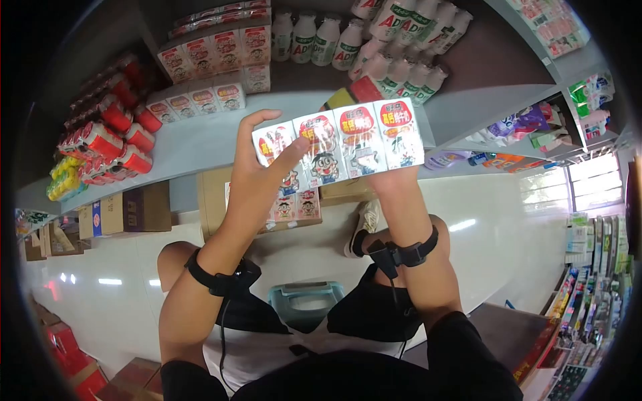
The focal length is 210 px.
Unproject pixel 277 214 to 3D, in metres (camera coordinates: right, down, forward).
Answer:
(-0.104, 0.010, 0.401)

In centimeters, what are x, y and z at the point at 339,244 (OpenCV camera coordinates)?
(4.5, 15.8, 90.3)

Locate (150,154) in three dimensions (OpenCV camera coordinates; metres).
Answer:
(-0.389, -0.119, 0.306)

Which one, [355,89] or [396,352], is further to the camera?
[396,352]

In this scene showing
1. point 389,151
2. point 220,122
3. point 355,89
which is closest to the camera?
point 389,151

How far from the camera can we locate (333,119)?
22.6 centimetres

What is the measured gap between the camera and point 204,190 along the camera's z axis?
442 mm

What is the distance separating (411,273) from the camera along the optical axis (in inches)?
12.17

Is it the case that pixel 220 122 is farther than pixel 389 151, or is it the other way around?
pixel 220 122

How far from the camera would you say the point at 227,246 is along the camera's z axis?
218mm

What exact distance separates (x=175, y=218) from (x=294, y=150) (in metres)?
0.913

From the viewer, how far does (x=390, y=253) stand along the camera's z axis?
31.1 centimetres

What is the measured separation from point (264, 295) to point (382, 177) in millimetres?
796

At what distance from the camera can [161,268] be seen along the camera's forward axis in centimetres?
26.8

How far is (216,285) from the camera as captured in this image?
0.759 feet

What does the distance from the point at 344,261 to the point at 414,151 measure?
30.82 inches

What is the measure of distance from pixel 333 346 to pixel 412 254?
27.2cm

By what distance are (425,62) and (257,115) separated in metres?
0.347

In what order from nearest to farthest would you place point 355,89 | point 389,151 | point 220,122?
point 389,151 → point 355,89 → point 220,122

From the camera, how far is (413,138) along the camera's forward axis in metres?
0.228

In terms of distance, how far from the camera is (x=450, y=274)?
28.9cm

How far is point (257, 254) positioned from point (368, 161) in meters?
0.737
